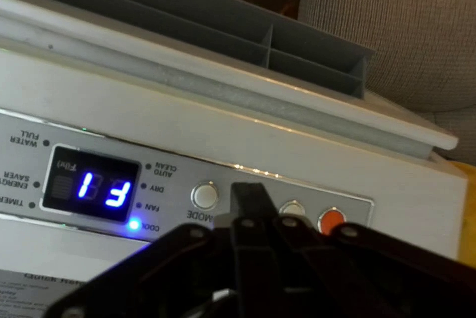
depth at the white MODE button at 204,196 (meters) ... 0.190
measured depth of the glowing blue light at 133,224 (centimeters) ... 18.6
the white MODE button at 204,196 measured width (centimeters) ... 1.4
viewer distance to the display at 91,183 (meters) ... 0.178
